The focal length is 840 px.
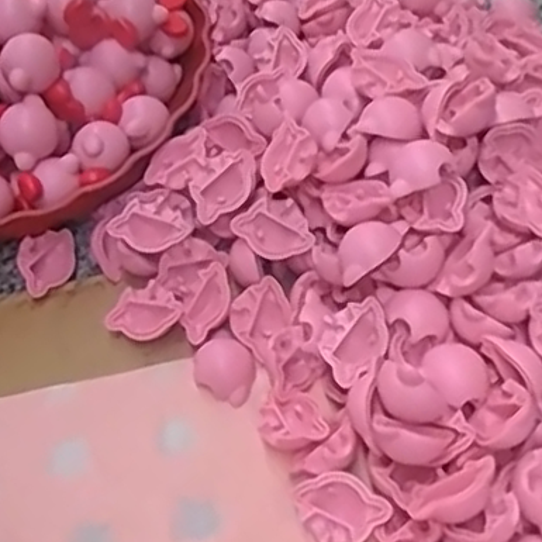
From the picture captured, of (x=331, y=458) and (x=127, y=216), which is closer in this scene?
(x=331, y=458)

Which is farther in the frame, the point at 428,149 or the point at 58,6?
the point at 58,6

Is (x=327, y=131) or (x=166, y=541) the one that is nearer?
(x=166, y=541)

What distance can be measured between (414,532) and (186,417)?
10.6cm

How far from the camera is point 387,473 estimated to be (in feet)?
1.14

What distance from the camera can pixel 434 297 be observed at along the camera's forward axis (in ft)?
1.20

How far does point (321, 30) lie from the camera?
18.39 inches

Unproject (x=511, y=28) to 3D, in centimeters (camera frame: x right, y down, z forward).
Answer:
(13.2, -13.4, 46.8)

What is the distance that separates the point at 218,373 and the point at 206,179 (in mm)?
92

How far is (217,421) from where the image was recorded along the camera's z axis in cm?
37.4

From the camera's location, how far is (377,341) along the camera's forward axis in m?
0.36

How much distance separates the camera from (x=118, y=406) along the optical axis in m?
0.38

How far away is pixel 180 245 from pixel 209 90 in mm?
103

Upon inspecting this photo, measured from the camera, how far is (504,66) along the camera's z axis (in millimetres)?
384

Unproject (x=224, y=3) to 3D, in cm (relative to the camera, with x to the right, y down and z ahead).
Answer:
(-2.8, -16.1, 49.6)

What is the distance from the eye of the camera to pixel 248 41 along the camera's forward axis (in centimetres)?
47.1

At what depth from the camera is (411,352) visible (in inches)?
14.25

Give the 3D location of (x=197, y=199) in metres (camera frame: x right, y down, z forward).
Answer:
(-0.035, -0.034, 0.395)

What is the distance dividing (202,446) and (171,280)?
81 millimetres

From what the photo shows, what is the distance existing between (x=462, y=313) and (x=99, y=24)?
0.24m
